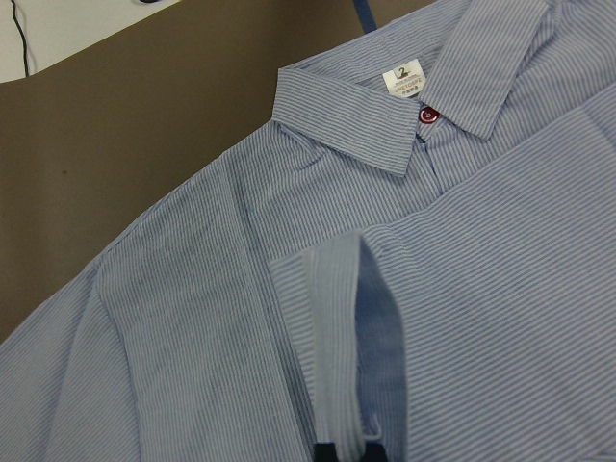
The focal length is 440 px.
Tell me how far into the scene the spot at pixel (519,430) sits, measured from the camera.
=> 23.2 centimetres
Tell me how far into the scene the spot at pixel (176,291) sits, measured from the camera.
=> 31.8 centimetres
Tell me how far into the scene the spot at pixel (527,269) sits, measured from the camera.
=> 25.2 centimetres
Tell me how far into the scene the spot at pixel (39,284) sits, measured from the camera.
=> 35.5 centimetres
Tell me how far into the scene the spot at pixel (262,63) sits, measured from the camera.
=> 34.7 centimetres
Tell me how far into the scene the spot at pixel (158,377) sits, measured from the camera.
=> 30.4 centimetres
